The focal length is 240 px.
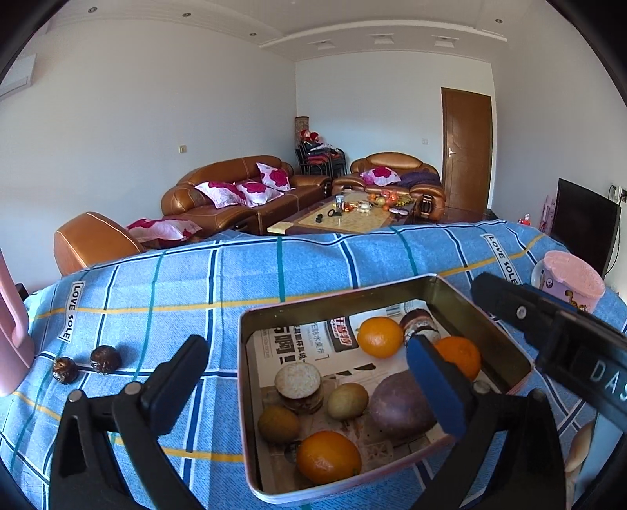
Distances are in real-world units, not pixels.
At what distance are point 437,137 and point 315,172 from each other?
7.122 ft

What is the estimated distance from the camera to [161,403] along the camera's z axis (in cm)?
6.1

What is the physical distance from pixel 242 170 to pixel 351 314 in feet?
9.30

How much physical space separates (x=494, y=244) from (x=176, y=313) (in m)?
0.43

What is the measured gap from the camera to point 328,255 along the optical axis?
272 millimetres

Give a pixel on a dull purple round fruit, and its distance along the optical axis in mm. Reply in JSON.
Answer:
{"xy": [400, 404], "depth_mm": 117}

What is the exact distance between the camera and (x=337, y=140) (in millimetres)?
3805

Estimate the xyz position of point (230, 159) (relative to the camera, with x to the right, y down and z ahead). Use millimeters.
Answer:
(-992, -1415, 2787)

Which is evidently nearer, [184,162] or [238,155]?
[184,162]

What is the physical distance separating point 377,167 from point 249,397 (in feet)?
12.00

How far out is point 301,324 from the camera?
0.22m

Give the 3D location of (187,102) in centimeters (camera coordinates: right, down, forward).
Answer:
(-134.1, -186.6, 197.9)

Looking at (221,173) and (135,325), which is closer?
(135,325)

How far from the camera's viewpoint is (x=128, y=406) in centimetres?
5.1

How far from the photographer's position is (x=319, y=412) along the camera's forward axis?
0.15m

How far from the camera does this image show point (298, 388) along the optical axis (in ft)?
0.48

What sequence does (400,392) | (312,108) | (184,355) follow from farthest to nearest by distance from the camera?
(312,108)
(400,392)
(184,355)

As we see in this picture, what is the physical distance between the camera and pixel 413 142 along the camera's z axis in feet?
10.84
